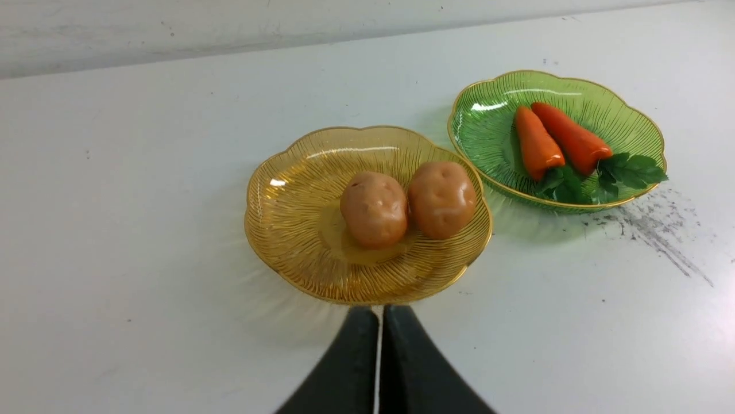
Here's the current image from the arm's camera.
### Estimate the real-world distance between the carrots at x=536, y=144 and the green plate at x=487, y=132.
The actual distance between the carrots and the green plate at x=487, y=132 is close to 7.3 cm.

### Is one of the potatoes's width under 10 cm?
Yes.

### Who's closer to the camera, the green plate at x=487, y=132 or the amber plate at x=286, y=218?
Measured from the camera, the closer of the green plate at x=487, y=132 and the amber plate at x=286, y=218 is the amber plate.

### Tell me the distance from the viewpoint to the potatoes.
The range from the camera to the potatoes is 48.0 cm.

